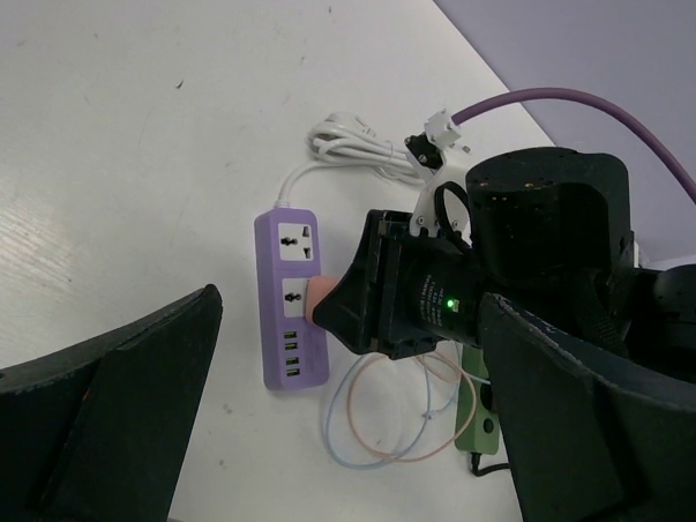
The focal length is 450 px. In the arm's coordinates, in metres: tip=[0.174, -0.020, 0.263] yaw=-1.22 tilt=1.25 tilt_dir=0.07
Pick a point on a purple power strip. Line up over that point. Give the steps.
Purple power strip: pixel (285, 232)
Going straight down, the gripper lands at: (143, 337)
Gap right in the image ~ 0.097 m
Gap up in the image ~ 0.096 m
Image right, in the arm's axes = (cos(yaw), sin(yaw)) = (cos(-1.22), sin(-1.22)) = (0.344, -0.939)
Image up, in the arm's axes = (-sin(yaw), cos(yaw)) = (0.939, 0.344)
Move = gap right * image right + gap up * image up = 0.097 * (0.344, -0.939) + 0.096 * (0.939, 0.344) = (0.124, -0.058) m
Target = tip + move = (0.174, -0.020) + (0.124, -0.058) = (0.298, -0.078) m
Length of the move = sqrt(0.124**2 + (-0.058)**2) = 0.137 m
Already lined up (within 0.02 m)? 0.137 >= 0.02, so no
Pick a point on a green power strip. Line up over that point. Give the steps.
Green power strip: pixel (480, 438)
Going straight down, the gripper lands at: (143, 337)
Gap right in the image ~ 0.358 m
Gap up in the image ~ -0.094 m
Image right, in the arm's axes = (cos(yaw), sin(yaw)) = (cos(-1.22), sin(-1.22)) = (0.344, -0.939)
Image up, in the arm's axes = (-sin(yaw), cos(yaw)) = (0.939, 0.344)
Move = gap right * image right + gap up * image up = 0.358 * (0.344, -0.939) + (-0.094) * (0.939, 0.344) = (0.035, -0.368) m
Target = tip + move = (0.174, -0.020) + (0.035, -0.368) = (0.209, -0.388) m
Length of the move = sqrt(0.035**2 + (-0.368)**2) = 0.370 m
Already lined up (within 0.02 m)? 0.370 >= 0.02, so no
